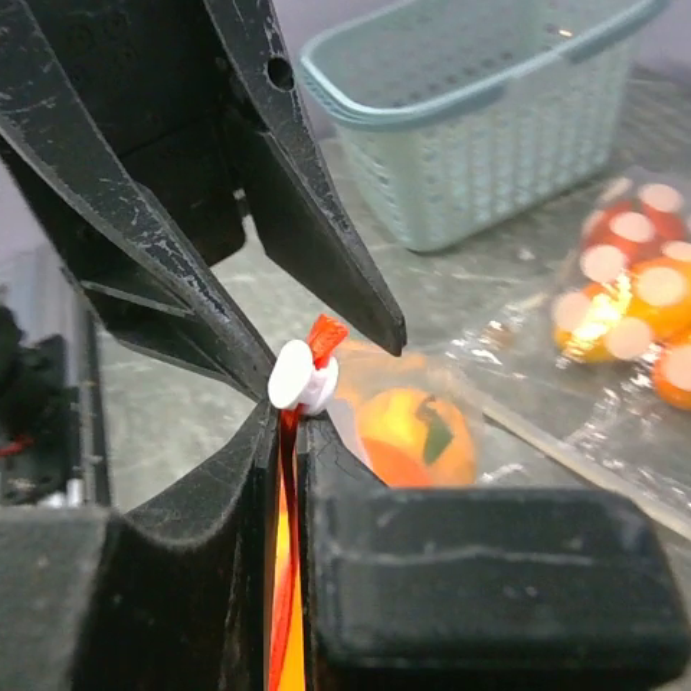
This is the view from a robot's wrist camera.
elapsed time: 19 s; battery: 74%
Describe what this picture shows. Black gripper jaws are close to a small white piece with a red cord through it, with orange items in clear plastic and a pale blue-green basket on a grey surface behind.
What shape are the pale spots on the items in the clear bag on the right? The pale spots are round.
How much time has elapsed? 19 seconds
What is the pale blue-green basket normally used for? Holding and storing small items
